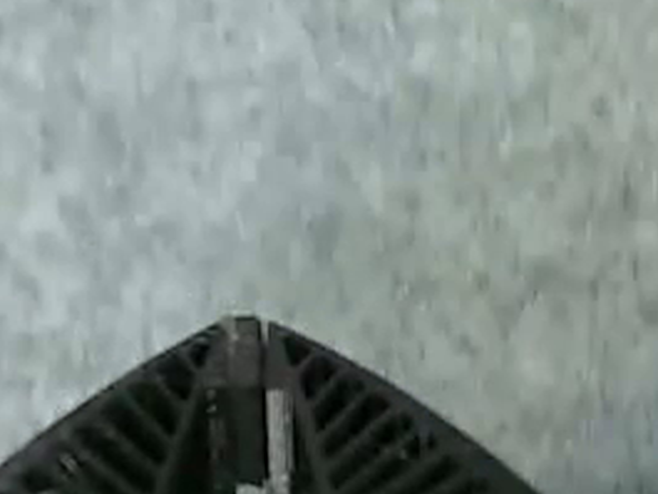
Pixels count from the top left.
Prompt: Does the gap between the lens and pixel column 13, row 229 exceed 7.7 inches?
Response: No

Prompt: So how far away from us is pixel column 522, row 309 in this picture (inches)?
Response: Approx. 5.4 inches

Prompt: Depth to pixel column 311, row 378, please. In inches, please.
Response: Approx. 4.6 inches

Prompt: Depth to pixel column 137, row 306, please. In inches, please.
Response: Approx. 5.1 inches

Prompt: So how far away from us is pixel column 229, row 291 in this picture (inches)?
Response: Approx. 5.2 inches

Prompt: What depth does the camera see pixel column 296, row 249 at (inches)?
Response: Approx. 5.2 inches

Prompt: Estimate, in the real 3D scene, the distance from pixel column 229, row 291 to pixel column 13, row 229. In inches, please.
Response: Approx. 1.0 inches

